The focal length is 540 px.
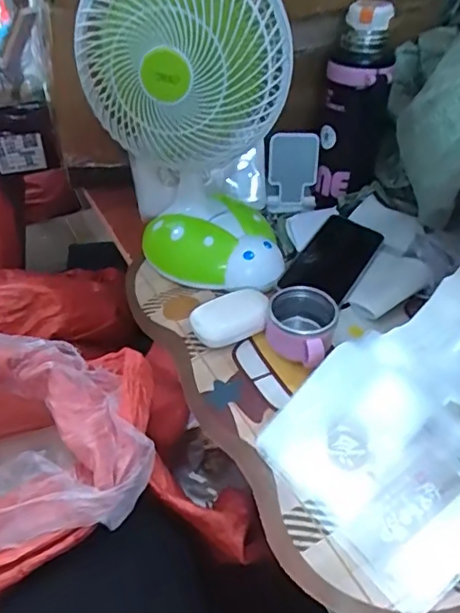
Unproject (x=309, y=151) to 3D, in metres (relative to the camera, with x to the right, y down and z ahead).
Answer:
(0.105, -0.207, 0.735)

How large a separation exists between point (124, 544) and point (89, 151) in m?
0.506

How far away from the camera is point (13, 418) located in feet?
2.284

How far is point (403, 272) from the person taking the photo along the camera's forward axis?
647mm

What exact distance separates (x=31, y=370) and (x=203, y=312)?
0.649 feet

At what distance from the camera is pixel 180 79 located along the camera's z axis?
491 millimetres

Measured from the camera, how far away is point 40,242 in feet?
4.887

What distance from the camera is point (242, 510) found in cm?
56.2

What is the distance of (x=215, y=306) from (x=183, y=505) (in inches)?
8.14

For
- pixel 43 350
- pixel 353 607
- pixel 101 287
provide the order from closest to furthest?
pixel 353 607
pixel 43 350
pixel 101 287

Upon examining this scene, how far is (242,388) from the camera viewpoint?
0.537 metres

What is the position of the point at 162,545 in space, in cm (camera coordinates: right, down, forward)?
(-6.6, 23.3, 52.6)

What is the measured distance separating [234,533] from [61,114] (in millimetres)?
618

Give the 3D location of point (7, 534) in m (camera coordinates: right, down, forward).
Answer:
(-0.203, 0.208, 0.485)

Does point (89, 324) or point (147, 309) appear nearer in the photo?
point (147, 309)

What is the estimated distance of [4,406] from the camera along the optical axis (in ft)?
2.202

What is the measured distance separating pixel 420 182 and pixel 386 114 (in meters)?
0.224

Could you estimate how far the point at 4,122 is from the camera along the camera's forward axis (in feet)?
2.507

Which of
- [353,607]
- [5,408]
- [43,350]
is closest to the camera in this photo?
[353,607]

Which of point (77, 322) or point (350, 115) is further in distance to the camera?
point (77, 322)

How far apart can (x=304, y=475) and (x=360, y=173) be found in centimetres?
44.8

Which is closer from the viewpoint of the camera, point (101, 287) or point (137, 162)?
point (137, 162)

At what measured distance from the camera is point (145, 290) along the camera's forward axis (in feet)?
2.120
